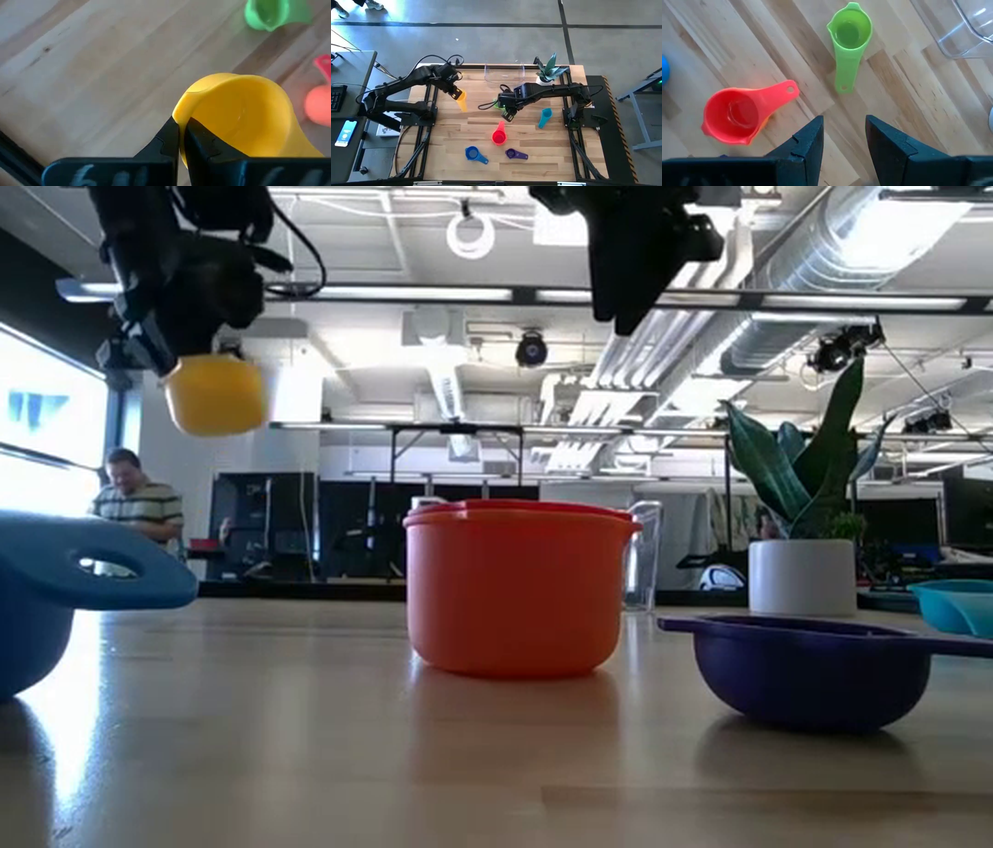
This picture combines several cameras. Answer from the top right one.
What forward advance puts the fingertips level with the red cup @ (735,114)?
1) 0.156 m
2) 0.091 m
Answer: 1
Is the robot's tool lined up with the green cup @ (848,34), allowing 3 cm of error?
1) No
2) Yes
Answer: 1
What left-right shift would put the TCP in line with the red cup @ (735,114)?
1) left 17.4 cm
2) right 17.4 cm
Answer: 1
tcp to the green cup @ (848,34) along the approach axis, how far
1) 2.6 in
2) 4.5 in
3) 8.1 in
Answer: 3
